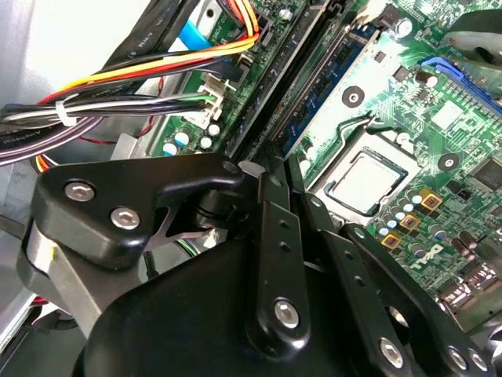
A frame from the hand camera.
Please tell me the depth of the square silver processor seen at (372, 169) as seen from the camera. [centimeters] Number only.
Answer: 18.3
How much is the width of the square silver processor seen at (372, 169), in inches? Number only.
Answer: 2.1
